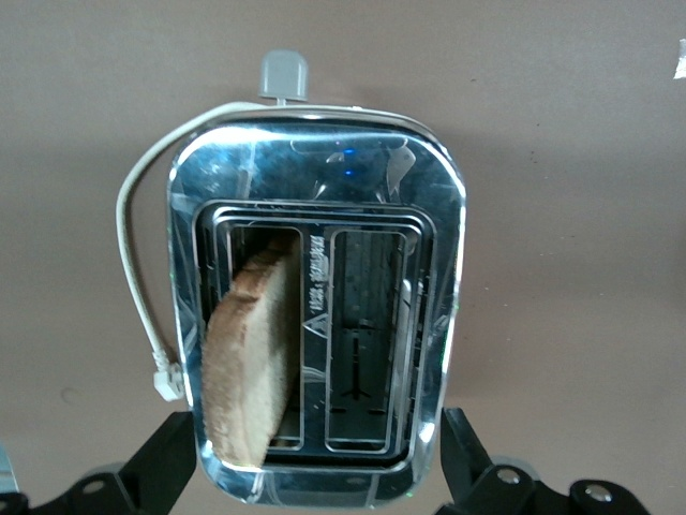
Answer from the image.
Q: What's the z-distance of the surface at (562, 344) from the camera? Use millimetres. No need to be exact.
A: 428
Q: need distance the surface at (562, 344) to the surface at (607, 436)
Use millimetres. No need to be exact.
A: 139
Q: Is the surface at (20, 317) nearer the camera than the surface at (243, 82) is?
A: no
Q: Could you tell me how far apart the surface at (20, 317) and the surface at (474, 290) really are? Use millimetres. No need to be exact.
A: 464
